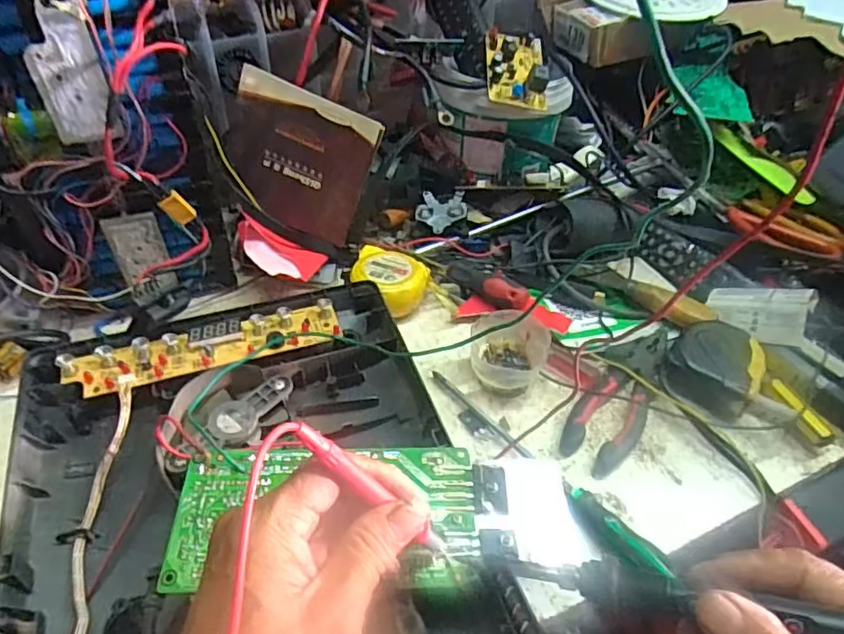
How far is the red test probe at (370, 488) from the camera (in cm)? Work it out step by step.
Edge pixels: (297, 429), (444, 551)
True size across the view ~ 9.3 cm
Size in the image = sqrt((444 - 297)**2 + (551 - 429)**2) = 191 px
Focal length ~ 590 px
Depth = focal length * true size / size in the image = 590 * 9.3 / 191 = 28.7 cm
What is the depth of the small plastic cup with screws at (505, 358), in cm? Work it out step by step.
Edge pixels: (510, 310), (510, 396)
True size across the view ~ 7.1 cm
Size in the image = 396 - 310 = 86 px
Depth = focal length * true size / size in the image = 590 * 7.1 / 86 = 48.7 cm
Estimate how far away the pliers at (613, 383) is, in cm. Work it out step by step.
Edge pixels: (665, 331), (591, 471)
True size across the view ~ 12.8 cm
Size in the image = sqrt((665 - 591)**2 + (471 - 331)**2) = 158 px
Depth = focal length * true size / size in the image = 590 * 12.8 / 158 = 47.8 cm
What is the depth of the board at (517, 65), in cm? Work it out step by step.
Edge pixels: (517, 35), (517, 107)
True size across the view ~ 6.9 cm
Size in the image = 107 - 35 = 72 px
Depth = focal length * true size / size in the image = 590 * 6.9 / 72 = 56.5 cm
